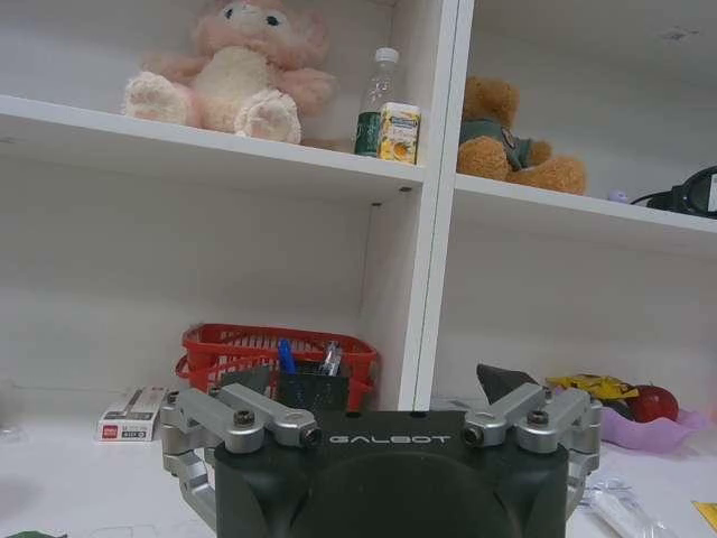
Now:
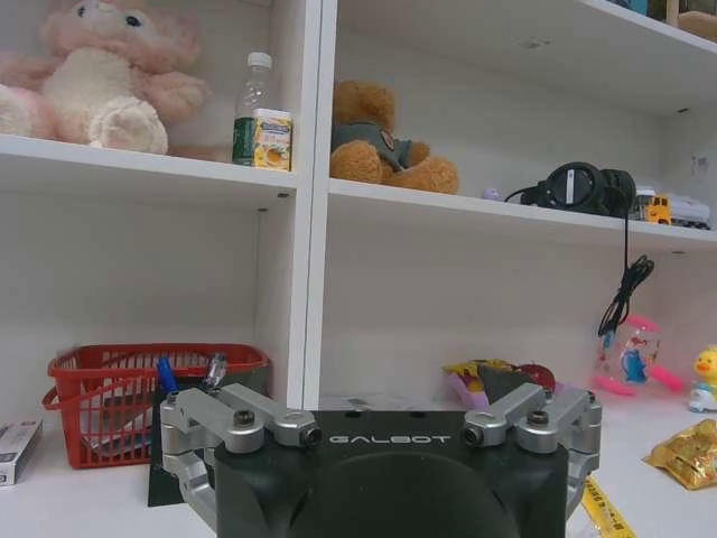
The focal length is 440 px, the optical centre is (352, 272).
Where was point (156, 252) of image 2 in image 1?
[273, 240]
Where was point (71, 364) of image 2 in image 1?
[197, 339]
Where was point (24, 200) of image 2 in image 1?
[164, 186]
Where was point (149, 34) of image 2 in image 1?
[285, 32]
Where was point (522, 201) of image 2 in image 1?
[652, 206]
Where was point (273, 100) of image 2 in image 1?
[397, 95]
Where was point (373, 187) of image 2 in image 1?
[499, 184]
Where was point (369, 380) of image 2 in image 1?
[467, 384]
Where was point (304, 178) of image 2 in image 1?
[431, 172]
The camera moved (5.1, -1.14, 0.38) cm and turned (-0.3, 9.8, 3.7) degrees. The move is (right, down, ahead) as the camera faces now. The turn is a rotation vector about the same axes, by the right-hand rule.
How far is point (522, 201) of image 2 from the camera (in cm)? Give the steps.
Same point in image 1: (652, 206)
Lens distortion: small
Without the rotation = (652, 206) rotated by (0.3, -9.8, -3.7) degrees = (548, 195)
Disparity in x = 548 − 522 = 26 px
Pixels from centre = 548 − 352 = 196 px
Depth = (focal length × move right − pixels from centre × move ahead) ÷ disparity = (440 × 5.1 − 196 × 0.38) ÷ 26 = (2244 − 74.48) ÷ 26 = 2169.52 ÷ 26 = 83.4 cm
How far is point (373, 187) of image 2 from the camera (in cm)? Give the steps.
Same point in image 1: (499, 184)
Lens distortion: small
Without the rotation = (499, 184) rotated by (0.3, -9.8, -3.7) degrees = (414, 179)
Disparity in x = 414 − 373 = 41 px
Pixels from centre = 414 − 352 = 62 px
Depth = (focal length × move right − pixels from centre × move ahead) ÷ disparity = (440 × 5.1 − 62 × 0.38) ÷ 41 = (2244 − 23.56) ÷ 41 = 2220.44 ÷ 41 = 54.2 cm
